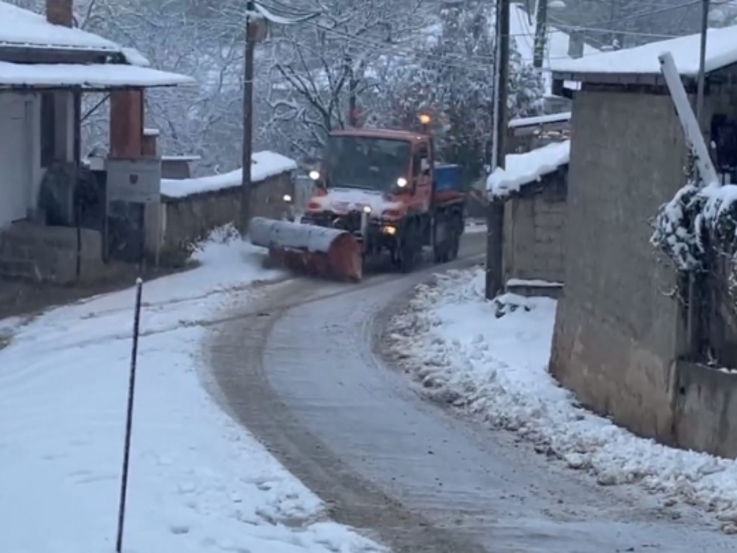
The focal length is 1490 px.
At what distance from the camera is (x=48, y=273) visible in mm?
22770

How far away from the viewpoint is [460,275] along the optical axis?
1064 inches

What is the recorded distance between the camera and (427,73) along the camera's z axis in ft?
132

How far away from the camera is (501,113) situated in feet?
78.7

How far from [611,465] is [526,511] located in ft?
5.16

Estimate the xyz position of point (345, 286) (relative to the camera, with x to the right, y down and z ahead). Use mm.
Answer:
(-384, 158, 24627)

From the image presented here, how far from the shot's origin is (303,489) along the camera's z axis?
1108 centimetres

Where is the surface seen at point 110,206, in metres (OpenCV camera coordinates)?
(-4.33, -1.17, 25.18)

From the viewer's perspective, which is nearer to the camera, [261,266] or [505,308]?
[505,308]

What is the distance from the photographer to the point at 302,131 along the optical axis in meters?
42.7

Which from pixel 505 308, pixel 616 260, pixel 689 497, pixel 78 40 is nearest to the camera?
pixel 689 497

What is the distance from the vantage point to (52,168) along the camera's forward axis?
82.5ft

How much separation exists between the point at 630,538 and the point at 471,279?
16330mm

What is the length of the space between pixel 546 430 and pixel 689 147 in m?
2.93

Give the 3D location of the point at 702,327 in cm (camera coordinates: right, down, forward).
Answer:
(285, 43, 1268)

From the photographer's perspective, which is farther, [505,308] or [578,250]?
[505,308]

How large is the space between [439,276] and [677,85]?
45.8 ft

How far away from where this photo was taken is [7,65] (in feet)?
72.7

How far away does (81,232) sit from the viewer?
76.9 ft

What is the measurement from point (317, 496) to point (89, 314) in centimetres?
949

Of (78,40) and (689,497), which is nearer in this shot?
(689,497)

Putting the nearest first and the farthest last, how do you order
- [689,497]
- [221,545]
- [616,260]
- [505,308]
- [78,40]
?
[221,545], [689,497], [616,260], [505,308], [78,40]

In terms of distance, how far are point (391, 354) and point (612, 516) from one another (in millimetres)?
8097
